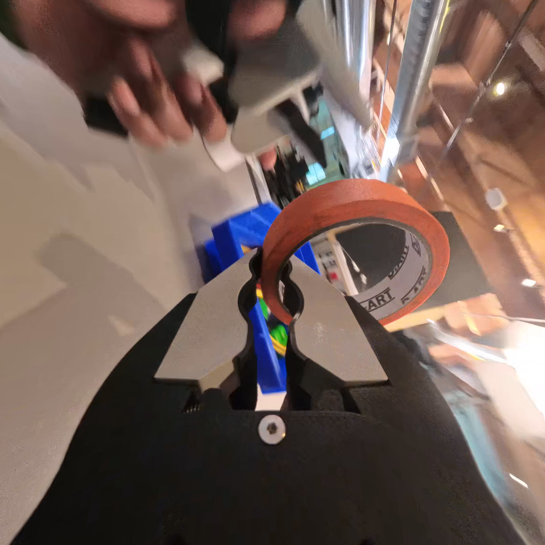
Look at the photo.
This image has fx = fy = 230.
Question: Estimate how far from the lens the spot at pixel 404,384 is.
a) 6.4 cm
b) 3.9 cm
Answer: a

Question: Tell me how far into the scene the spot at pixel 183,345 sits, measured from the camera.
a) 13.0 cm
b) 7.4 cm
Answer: b

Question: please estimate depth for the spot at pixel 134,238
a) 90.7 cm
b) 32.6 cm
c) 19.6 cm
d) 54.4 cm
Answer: c

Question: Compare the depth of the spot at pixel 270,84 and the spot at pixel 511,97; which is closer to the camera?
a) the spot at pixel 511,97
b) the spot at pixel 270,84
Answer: b

